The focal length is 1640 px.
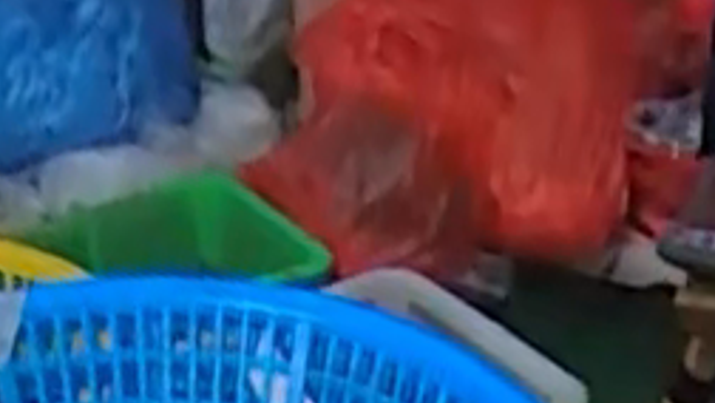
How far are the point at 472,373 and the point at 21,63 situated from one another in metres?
0.95

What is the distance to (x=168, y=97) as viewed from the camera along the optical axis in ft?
5.70

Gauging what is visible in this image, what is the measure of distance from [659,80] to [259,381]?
2.716ft

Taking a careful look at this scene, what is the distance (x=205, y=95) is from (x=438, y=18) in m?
0.27

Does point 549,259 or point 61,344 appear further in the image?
point 549,259

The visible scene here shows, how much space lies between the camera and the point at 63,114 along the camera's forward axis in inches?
68.71

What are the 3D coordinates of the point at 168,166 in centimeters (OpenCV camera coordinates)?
(-20.2, -3.8, 174.8)

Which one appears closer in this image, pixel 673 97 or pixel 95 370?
pixel 95 370

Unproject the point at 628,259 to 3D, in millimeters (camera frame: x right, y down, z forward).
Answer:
(280, 60, 1733)

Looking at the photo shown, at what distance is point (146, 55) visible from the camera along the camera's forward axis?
172.2cm

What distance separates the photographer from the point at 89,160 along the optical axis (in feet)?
5.75

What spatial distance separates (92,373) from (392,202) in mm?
717

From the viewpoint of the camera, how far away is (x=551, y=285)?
1774 millimetres

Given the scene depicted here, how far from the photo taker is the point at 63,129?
5.725 feet

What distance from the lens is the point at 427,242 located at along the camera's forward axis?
1.63 meters

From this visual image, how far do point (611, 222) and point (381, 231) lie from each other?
0.24 meters

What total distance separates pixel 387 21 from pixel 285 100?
0.24 m

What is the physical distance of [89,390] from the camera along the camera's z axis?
957mm

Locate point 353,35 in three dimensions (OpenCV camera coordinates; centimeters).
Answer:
(-0.5, -17.4, 172.3)

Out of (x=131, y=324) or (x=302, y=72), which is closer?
(x=131, y=324)

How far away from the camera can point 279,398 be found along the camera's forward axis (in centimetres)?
93.4
